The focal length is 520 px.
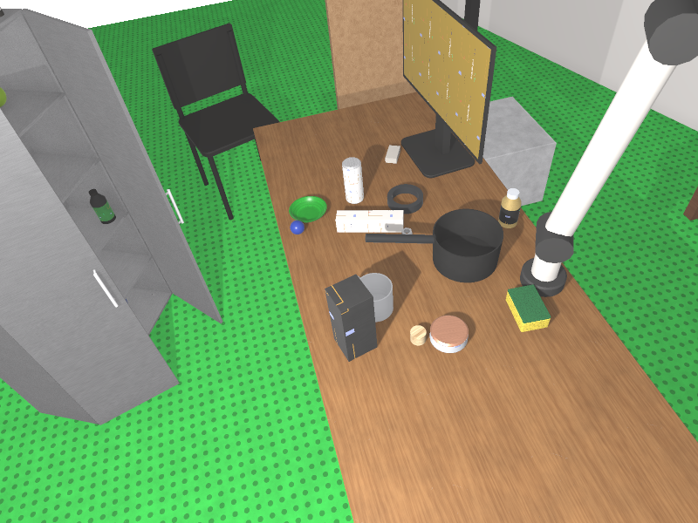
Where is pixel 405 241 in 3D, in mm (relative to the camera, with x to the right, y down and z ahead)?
(137, -50, 1277)

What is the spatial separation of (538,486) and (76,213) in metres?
2.051

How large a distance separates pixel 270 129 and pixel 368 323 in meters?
0.983

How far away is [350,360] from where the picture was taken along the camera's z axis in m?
1.175

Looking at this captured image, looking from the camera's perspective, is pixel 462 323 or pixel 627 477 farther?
pixel 462 323

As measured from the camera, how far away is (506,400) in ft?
3.557

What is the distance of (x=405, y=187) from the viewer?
1.529 metres

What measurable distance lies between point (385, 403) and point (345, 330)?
0.575 feet

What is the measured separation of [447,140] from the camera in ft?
5.264

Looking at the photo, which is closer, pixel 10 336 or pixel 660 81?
pixel 660 81

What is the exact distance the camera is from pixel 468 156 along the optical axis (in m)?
1.621

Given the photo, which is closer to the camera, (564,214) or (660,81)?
(660,81)

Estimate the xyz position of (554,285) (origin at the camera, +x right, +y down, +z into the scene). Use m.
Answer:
(0.481, 0.056, 1.228)

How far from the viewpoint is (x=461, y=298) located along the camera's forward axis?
1.269 meters

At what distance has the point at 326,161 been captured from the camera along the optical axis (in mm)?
1680

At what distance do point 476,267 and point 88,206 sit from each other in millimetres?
1735

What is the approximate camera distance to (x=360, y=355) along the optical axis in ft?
3.881

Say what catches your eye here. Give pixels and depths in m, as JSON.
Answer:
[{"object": "box", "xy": [369, 220], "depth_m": 1.416}, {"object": "pot", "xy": [458, 240], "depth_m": 1.395}, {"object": "can", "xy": [352, 179], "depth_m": 1.462}]
